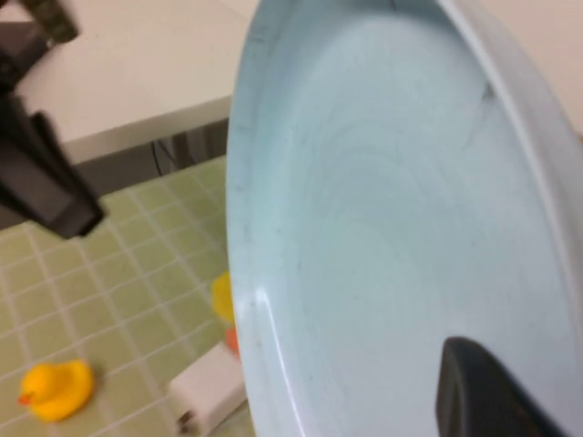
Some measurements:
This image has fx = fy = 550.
[request] which one closer to camera, the surface at (189, 350) or the surface at (107, 203)?
[reply] The surface at (189, 350)
[request] Depth reading at the surface at (182, 330) (inches)?
[reply] 19.7 inches
[request] Please report the distance between the lens and the surface at (82, 307). Report lengths in inches.
[reply] 20.7 inches
[request] Which of these is closer to the viewer: the surface at (257, 314) or the surface at (161, 133)?
[reply] The surface at (257, 314)
[request] Estimate depth: the surface at (212, 108). Report lengths in inches.
[reply] 30.4 inches
